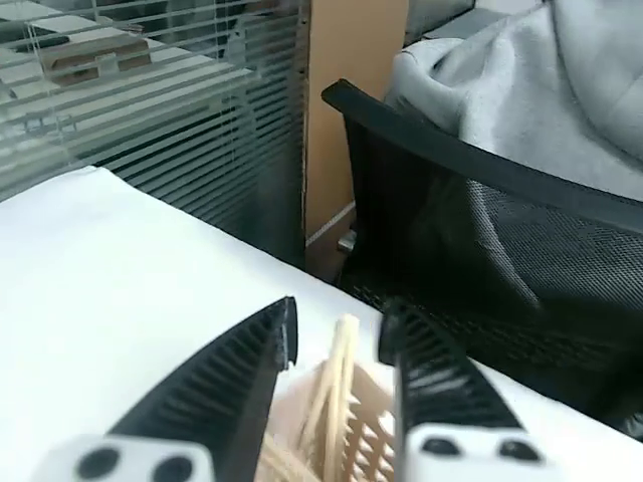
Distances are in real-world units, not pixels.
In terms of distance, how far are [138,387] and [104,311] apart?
0.101 m

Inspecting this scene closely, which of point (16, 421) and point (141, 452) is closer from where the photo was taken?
point (141, 452)

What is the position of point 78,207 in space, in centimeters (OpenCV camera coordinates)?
(-30.0, -3.6, 58.1)

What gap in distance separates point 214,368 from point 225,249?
0.446m

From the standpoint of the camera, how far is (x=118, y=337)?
0.447 metres

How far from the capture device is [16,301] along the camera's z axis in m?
0.468

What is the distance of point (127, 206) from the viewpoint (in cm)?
58.9

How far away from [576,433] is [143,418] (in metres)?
0.410

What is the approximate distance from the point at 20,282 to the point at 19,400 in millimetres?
144

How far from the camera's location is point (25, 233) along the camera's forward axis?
540 millimetres

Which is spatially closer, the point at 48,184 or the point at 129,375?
the point at 129,375

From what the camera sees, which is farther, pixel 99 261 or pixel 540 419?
pixel 99 261

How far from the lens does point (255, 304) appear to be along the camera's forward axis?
1.565ft

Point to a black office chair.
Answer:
[482,201]

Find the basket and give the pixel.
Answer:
[377,437]

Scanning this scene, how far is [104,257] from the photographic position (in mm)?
519

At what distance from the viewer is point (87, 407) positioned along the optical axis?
1.282 feet

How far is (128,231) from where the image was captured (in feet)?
1.811

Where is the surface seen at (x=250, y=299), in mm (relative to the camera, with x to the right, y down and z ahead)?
(-69, 68, 484)
